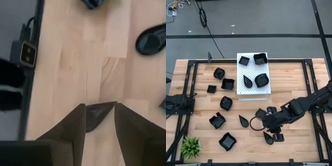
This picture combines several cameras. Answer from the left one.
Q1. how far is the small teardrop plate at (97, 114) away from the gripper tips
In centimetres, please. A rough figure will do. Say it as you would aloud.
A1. seventeen centimetres

